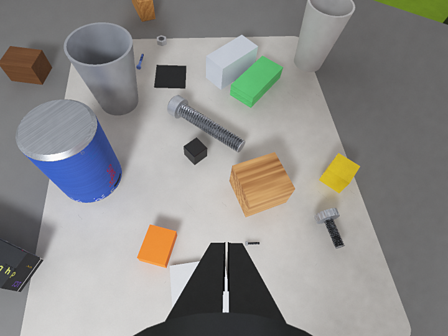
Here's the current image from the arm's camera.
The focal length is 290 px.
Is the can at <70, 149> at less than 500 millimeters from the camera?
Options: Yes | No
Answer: Yes
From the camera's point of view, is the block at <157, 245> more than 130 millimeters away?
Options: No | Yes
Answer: Yes
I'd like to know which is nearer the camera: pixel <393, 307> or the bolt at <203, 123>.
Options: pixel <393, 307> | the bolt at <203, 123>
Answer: pixel <393, 307>
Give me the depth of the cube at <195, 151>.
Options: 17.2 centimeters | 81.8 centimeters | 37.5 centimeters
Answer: 37.5 centimeters
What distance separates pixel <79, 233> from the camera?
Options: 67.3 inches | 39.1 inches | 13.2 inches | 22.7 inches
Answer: 13.2 inches
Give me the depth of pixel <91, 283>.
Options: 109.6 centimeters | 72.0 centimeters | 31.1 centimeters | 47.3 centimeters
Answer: 31.1 centimeters
